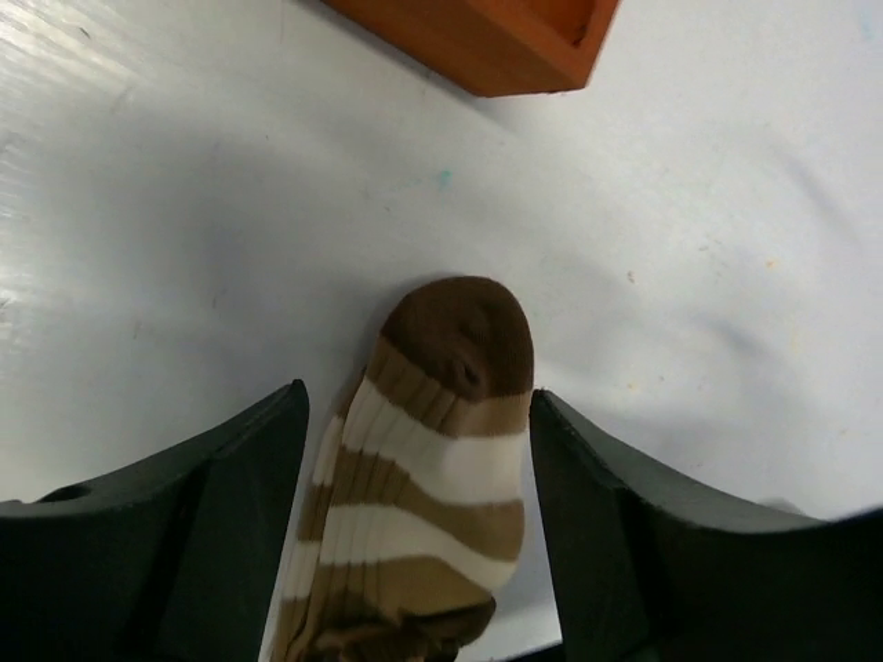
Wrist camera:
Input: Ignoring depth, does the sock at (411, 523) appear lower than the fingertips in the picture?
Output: Yes.
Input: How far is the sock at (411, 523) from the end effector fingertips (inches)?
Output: 2.5 in.
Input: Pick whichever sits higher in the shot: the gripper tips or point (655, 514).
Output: The gripper tips.
